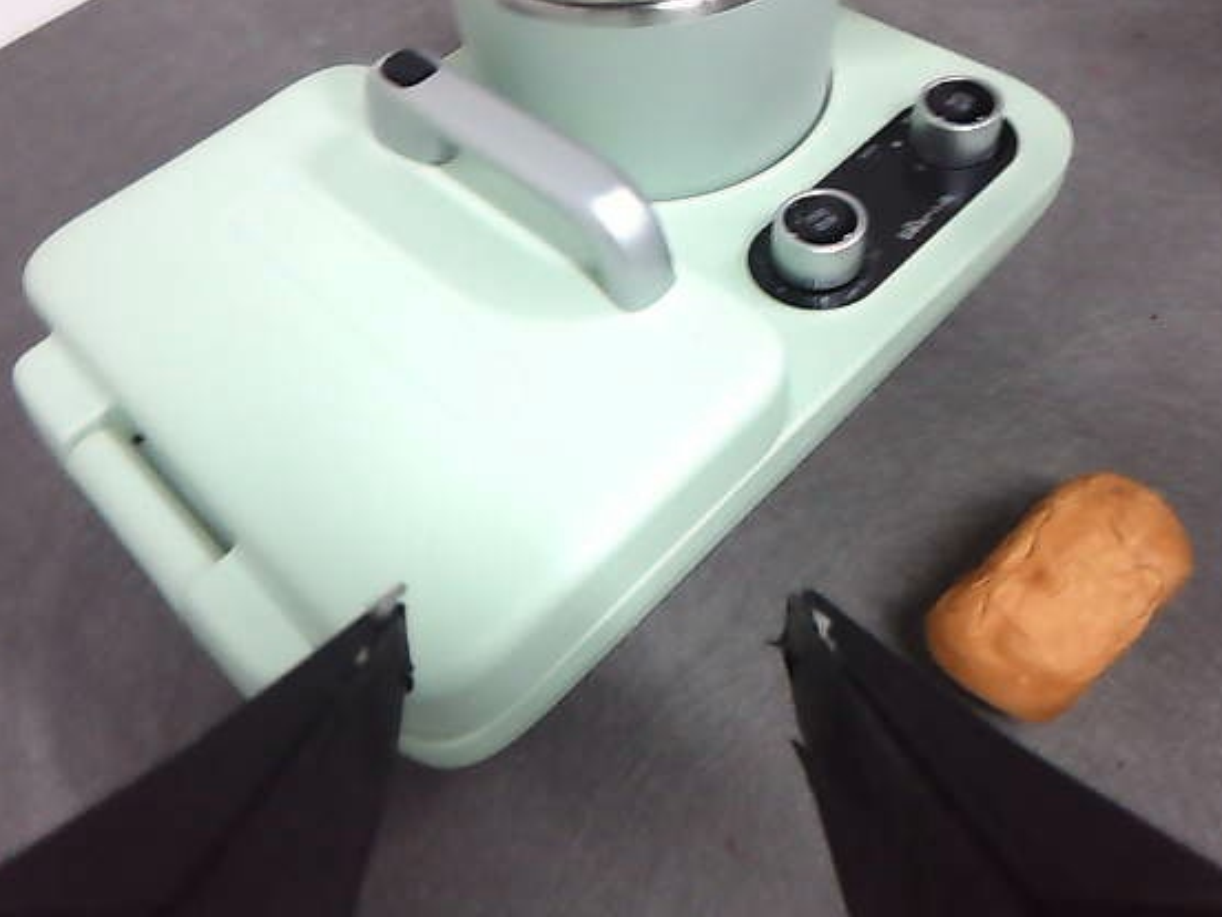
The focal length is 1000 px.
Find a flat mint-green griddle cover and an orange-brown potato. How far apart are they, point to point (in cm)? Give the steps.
Flat mint-green griddle cover: pixel (395, 353), depth ≈ 32.8 cm
Orange-brown potato: pixel (1063, 596), depth ≈ 30.9 cm
Offset across the image ≈ 22.2 cm
Depth offset = 32.8 - 30.9 = 1.9 cm
Straight-line distance = √(offset across the image² + depth offset²) = √(22.2² + 1.9²) = 22.3 cm
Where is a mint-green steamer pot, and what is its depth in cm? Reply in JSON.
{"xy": [643, 58], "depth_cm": 35.3}
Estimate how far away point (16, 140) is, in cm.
57.1
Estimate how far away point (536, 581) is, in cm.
27.6
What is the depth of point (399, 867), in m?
0.319
